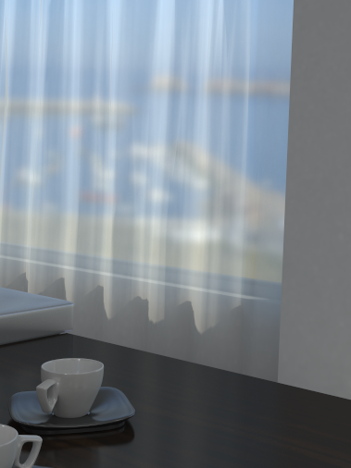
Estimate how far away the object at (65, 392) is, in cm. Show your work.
Endpoints: (10, 415), (132, 406)
Real span ≈ 15.6 cm
Span in pixels = √((132 − 10)² + (415 − 406)²) = 122 px
Focal length ≈ 820 px
Distance from the camera = focal length × real span ÷ span in pixels = 820 × 15.6 ÷ 122 = 104.9 cm
